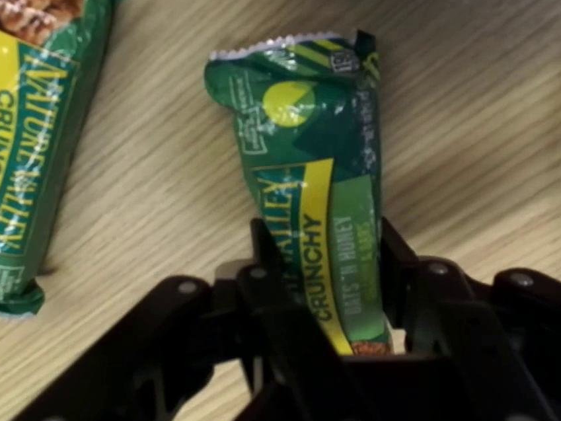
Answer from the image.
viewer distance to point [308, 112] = 12 centimetres
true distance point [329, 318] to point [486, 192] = 7 centimetres
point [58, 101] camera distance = 13 centimetres
